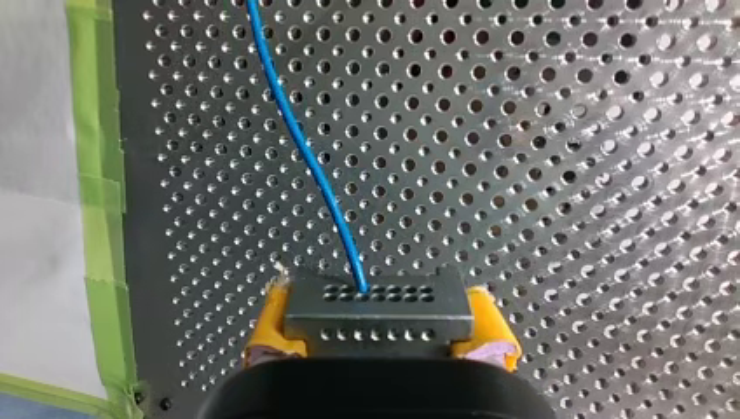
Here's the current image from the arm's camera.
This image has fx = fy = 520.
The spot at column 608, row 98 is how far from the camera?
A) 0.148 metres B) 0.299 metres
B
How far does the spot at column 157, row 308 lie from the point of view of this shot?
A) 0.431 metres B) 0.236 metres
A
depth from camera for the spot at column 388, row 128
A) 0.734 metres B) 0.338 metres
B
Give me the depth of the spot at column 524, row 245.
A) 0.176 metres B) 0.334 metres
B
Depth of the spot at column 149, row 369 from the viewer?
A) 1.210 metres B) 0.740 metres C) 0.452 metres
C
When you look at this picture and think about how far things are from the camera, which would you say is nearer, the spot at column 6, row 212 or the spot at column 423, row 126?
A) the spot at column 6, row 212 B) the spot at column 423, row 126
B
